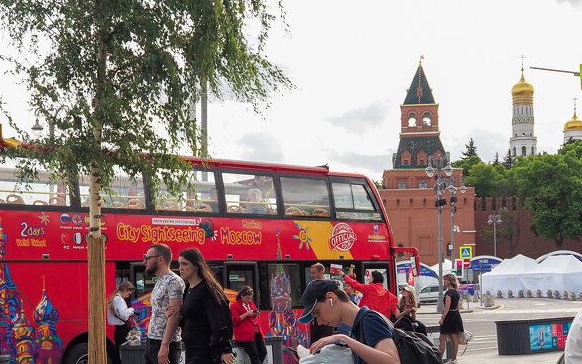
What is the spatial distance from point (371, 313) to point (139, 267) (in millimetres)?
9679

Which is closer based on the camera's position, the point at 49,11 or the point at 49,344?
the point at 49,11

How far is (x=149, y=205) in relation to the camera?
14286 mm

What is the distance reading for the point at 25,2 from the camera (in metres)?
9.30

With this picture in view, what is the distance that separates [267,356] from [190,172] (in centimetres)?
494

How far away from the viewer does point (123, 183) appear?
13994 mm

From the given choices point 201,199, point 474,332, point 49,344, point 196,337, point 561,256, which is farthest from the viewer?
point 561,256

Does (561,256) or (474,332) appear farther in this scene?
(561,256)

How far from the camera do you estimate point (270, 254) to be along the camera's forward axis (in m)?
15.8

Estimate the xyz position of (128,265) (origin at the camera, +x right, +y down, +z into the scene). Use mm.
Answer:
(-2558, 1308, 13914)

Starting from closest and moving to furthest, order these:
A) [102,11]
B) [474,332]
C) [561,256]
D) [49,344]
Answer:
[102,11] < [49,344] < [474,332] < [561,256]

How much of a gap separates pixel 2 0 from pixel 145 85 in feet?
5.62

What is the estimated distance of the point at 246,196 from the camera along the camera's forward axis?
15.8 metres

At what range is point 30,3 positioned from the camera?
9295 millimetres

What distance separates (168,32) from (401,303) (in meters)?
7.65

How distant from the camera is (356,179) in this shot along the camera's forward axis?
58.9 ft

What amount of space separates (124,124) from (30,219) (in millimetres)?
3858

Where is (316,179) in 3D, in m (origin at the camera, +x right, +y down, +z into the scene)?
(0.47, -0.04, 17.20)

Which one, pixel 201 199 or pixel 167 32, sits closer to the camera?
pixel 167 32

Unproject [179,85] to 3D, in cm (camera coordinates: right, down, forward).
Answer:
(-120, -103, 964)

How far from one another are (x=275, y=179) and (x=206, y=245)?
7.07 ft

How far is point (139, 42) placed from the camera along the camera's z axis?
9.39 meters

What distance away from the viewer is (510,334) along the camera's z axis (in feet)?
60.6
